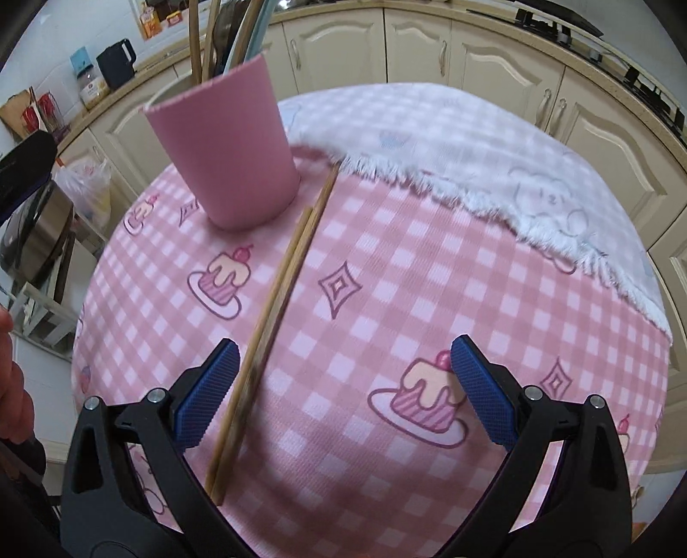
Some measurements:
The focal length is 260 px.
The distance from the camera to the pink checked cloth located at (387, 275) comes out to 15.3 cm.
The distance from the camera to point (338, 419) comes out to 11.6 cm.
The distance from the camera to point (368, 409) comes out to 11.7 cm.
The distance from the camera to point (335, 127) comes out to 23.3 cm.
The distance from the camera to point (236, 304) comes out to 15.4 cm.
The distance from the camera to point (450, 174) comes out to 18.3 cm.
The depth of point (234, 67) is 11.1 cm.
